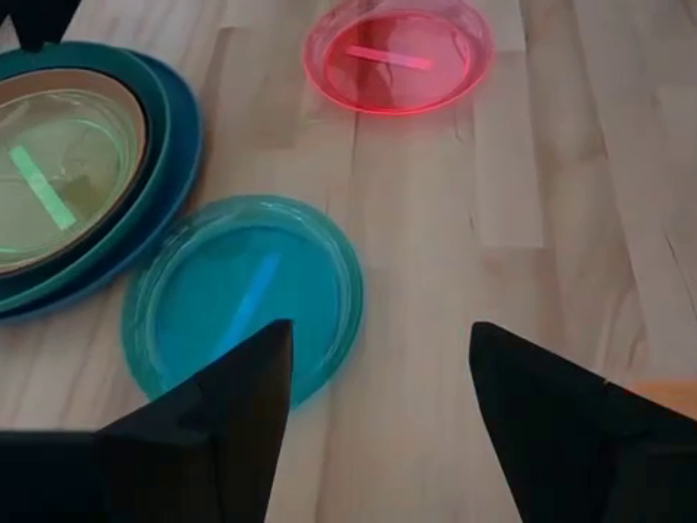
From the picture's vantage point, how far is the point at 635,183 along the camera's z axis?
0.320 m

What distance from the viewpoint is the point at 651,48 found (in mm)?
379

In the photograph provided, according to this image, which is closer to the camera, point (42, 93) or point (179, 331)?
point (179, 331)

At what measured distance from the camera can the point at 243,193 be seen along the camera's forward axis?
348mm

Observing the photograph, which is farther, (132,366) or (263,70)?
(263,70)

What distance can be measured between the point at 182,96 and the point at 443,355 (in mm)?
281

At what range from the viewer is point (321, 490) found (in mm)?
248

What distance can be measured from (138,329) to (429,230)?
20.0 centimetres

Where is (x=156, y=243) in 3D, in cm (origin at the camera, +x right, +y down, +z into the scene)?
(-13.3, -1.3, 32.5)

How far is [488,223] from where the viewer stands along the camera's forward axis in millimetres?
316

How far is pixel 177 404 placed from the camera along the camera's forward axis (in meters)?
0.065

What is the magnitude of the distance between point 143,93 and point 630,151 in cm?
36.0

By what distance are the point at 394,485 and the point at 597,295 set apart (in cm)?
16.5

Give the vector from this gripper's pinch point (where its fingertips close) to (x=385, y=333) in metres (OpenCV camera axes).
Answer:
(0.013, 0.024, 0.177)

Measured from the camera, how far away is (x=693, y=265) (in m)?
0.288

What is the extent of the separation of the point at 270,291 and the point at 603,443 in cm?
25.9

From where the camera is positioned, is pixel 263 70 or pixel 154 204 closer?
pixel 154 204

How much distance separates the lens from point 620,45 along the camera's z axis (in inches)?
15.07

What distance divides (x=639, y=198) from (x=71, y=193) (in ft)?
1.294

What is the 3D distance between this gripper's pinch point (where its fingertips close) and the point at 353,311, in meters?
0.182

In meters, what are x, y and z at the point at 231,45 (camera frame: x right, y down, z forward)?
(-0.108, -0.198, 0.432)

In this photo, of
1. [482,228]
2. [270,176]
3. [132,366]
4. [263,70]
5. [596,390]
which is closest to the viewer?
[596,390]

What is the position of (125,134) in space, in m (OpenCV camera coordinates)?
(-0.164, -0.093, 0.344)

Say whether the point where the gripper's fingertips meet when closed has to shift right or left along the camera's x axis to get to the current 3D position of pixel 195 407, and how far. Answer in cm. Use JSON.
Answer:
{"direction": "left", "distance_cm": 3.1}

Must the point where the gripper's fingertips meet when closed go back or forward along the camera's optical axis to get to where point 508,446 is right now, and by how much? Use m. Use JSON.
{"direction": "back", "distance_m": 0.021}

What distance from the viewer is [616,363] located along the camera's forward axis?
264 millimetres

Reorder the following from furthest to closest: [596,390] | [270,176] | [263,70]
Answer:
[263,70] > [270,176] > [596,390]
